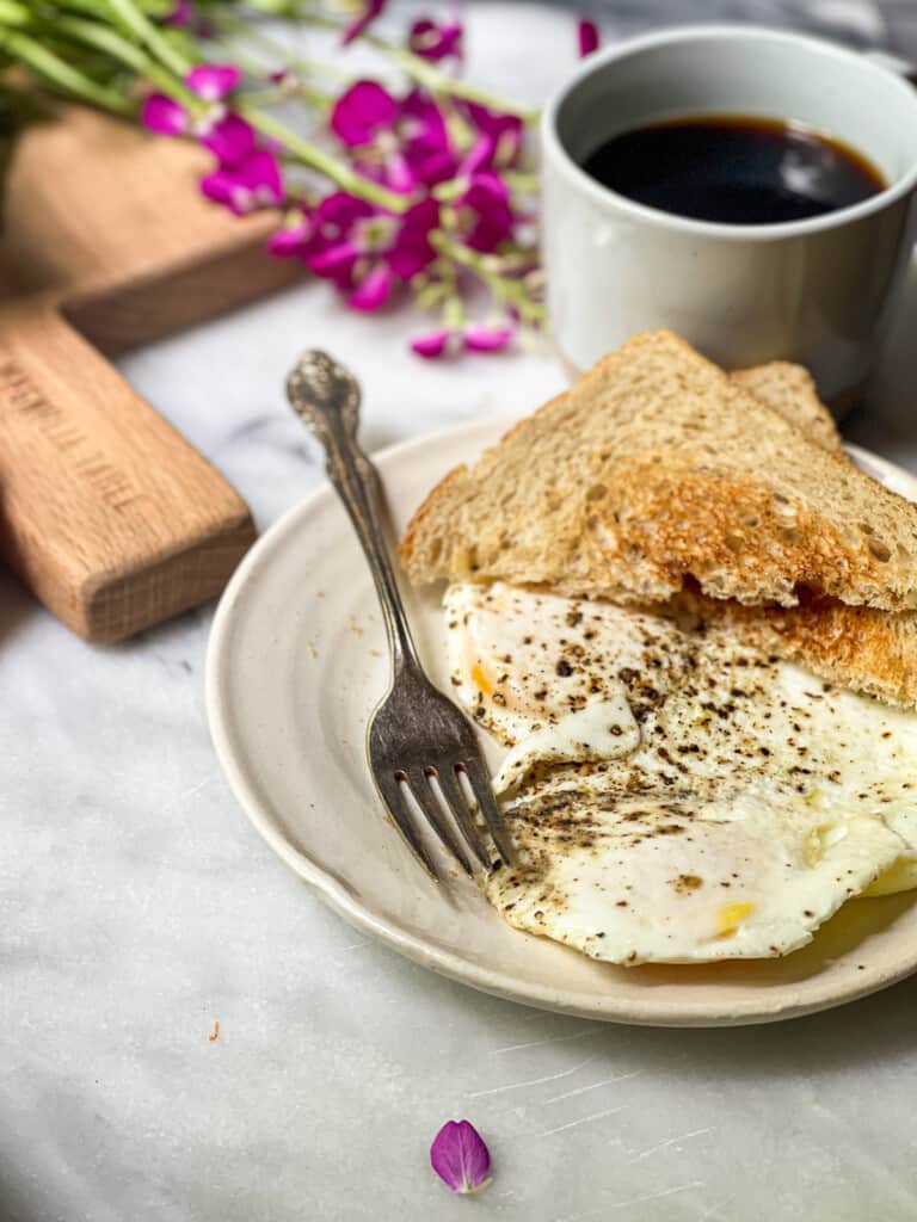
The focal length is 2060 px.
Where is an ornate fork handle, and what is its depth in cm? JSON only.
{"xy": [352, 477], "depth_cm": 54.5}
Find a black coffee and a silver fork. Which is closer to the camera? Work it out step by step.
Black coffee: at (734, 168), depth: about 58.2 cm
Silver fork: at (411, 699), depth: about 49.8 cm
Comparison: 49.8 < 58.2
Answer: silver fork
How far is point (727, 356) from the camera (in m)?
0.570
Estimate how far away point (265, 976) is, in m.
0.477
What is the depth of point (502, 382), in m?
0.638
